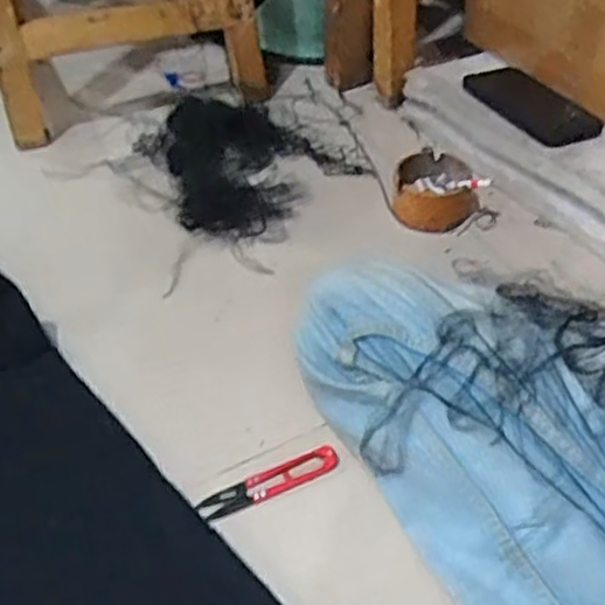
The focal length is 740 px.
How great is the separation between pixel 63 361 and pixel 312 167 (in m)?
0.35

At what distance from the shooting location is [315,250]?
0.76 meters

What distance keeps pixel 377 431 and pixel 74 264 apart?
38.8cm

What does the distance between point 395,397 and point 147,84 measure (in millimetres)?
699

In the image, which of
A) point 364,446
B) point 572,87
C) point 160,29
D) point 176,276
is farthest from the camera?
point 160,29

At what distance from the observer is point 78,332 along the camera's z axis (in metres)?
0.68

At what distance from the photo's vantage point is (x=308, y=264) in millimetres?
736

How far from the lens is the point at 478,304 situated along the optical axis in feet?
1.67

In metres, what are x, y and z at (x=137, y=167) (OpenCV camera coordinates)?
(-0.183, -0.152, 0.869)

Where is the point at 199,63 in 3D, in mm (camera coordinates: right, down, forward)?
(-137, -327, 1047)

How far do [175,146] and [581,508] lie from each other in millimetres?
618

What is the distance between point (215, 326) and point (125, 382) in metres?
0.09

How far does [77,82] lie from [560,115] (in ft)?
2.05

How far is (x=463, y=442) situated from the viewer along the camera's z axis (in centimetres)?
47.3

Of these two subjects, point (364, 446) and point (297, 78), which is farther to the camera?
point (297, 78)

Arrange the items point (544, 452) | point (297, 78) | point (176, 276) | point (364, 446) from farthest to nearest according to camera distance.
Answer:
point (297, 78) → point (176, 276) → point (364, 446) → point (544, 452)

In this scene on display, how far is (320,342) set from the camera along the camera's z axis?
52.8 centimetres

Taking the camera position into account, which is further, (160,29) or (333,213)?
(160,29)

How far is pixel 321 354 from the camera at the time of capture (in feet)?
1.73

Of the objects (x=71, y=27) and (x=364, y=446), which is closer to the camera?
(x=364, y=446)

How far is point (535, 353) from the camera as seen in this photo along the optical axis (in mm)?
470

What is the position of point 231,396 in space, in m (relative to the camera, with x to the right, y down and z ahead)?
(-0.056, 0.077, 0.620)

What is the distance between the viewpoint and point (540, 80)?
0.85 metres
